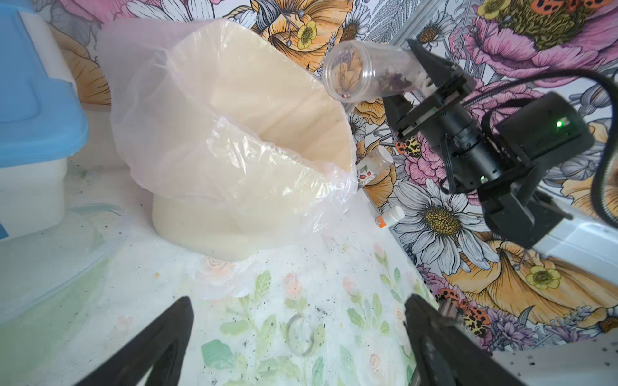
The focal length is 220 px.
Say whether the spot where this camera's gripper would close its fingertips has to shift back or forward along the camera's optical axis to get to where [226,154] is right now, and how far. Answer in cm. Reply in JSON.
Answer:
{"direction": "forward", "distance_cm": 8.0}

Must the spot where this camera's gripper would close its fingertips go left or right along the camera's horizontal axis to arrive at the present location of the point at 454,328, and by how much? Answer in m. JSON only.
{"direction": "right", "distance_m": 0.051}

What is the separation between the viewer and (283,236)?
0.747ft

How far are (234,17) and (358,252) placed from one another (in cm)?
58.0

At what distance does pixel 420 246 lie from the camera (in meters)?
0.767

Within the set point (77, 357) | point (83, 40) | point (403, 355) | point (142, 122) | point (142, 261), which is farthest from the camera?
point (403, 355)

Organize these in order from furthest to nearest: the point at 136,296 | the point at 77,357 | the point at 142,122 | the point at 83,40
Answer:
1. the point at 83,40
2. the point at 136,296
3. the point at 77,357
4. the point at 142,122

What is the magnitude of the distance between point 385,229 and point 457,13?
0.637 metres

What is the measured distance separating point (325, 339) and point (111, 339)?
32.2 cm

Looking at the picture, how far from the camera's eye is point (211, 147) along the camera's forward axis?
0.562 ft

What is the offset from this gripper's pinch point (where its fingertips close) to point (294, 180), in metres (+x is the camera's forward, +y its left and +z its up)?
(0.098, 0.008, 0.056)

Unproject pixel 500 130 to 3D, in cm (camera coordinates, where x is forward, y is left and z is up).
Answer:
(26.5, -24.3, 6.4)

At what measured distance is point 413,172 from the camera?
2.469 ft

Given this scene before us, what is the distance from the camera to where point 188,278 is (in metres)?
0.333

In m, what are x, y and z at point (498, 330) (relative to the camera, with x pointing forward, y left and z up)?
(0.651, -0.589, -0.405)

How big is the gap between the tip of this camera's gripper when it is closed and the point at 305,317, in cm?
35.8

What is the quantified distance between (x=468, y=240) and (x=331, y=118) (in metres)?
0.631

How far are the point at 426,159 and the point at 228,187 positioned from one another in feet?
2.361

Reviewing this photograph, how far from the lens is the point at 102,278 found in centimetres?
27.9

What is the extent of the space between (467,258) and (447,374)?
77.5 cm

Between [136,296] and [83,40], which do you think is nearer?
[136,296]

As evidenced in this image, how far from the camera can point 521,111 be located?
0.256 meters

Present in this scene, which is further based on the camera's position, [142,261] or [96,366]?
[142,261]

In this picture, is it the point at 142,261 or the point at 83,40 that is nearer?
the point at 142,261

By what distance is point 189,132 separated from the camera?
16.8 centimetres

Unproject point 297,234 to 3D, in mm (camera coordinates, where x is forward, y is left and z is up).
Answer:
(218, 5, -45)

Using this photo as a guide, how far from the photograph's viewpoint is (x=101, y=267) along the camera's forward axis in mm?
284
